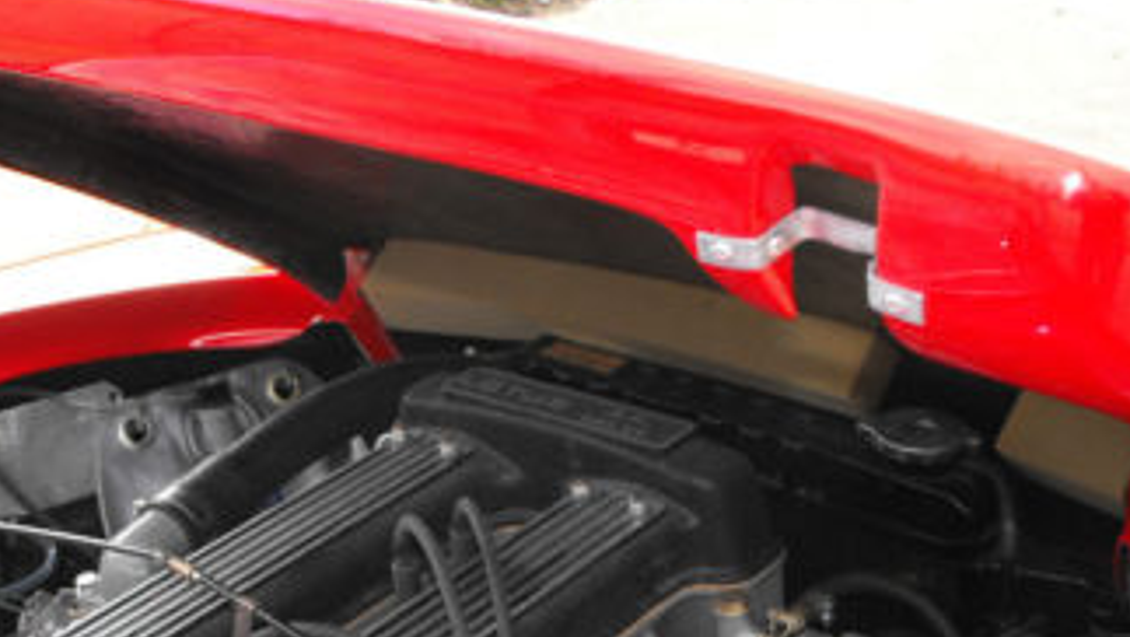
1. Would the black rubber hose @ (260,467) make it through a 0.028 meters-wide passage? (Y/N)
N
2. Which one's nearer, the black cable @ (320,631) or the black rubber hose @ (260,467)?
The black cable
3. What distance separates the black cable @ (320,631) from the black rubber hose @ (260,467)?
About 0.32 meters
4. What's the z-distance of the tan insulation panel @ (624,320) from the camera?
About 2.04 meters
